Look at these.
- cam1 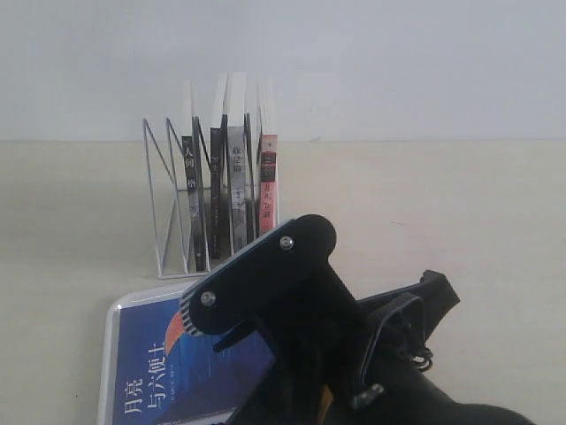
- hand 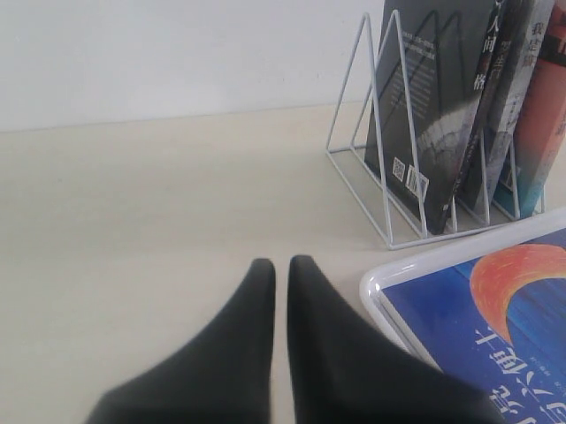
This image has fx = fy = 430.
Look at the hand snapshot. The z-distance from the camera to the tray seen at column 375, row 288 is 36.1 centimeters.
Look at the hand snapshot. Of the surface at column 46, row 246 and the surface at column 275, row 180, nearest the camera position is the surface at column 46, row 246.
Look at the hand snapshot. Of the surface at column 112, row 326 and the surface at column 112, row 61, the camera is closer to the surface at column 112, row 326.
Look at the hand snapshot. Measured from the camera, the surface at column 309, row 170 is 53.0 centimeters away.
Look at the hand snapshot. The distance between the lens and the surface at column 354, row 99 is 69.9 centimeters.
